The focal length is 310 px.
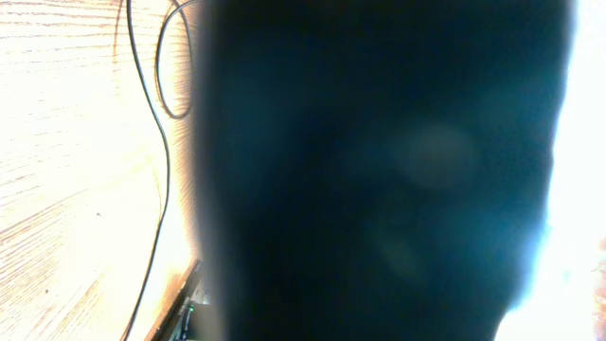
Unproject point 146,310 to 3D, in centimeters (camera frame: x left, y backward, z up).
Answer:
(23.6, -45.7, -20.8)

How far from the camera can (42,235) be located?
10.10 inches

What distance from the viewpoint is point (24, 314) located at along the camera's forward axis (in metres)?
0.247

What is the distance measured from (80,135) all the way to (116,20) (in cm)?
13.8

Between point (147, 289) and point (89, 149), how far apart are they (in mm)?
249

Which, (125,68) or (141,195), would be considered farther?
(141,195)

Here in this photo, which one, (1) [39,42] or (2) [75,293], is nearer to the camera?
(1) [39,42]

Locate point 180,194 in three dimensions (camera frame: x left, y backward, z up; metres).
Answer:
(0.224, -0.558, -0.042)

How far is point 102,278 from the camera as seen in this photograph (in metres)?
0.344

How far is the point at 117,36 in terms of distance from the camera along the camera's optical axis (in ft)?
1.108

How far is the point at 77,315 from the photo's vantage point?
30.8 cm

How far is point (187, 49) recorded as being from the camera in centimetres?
53.0

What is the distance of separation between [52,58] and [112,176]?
0.139 meters

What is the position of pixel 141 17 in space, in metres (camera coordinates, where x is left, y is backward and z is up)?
(0.203, -0.382, 0.193)

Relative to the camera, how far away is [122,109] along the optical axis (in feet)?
1.175

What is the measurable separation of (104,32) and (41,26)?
0.262ft

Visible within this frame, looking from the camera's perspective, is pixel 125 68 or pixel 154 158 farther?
pixel 154 158

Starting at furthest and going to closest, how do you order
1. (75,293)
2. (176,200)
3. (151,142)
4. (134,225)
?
(176,200) > (151,142) > (134,225) > (75,293)

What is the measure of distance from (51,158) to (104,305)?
0.622 ft

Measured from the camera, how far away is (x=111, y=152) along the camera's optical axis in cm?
34.4

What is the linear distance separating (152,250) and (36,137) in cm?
26.4

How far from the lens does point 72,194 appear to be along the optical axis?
0.287 meters

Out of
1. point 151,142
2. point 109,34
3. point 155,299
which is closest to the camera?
point 109,34
